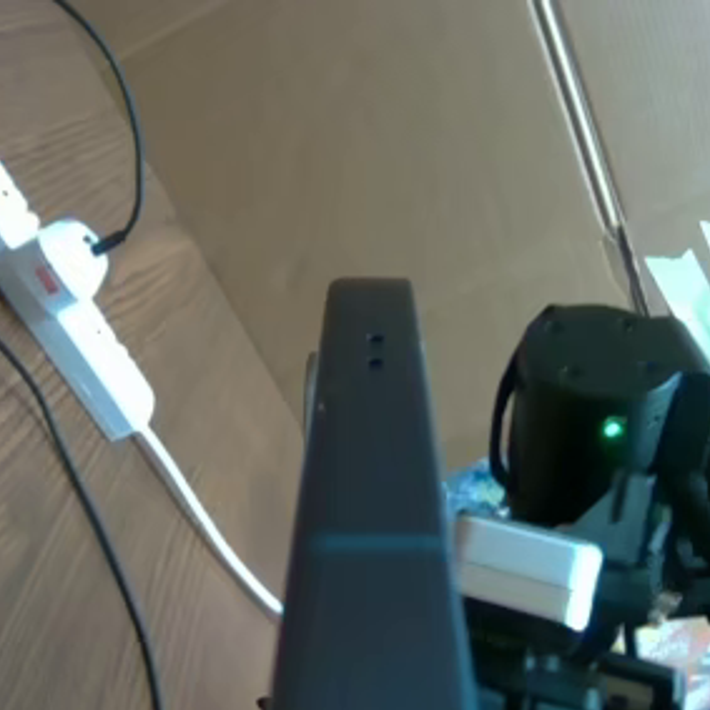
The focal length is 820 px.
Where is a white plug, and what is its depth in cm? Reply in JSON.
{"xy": [46, 267], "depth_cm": 50.2}
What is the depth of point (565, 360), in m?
0.290
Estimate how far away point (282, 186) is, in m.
0.885
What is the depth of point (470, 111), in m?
0.844
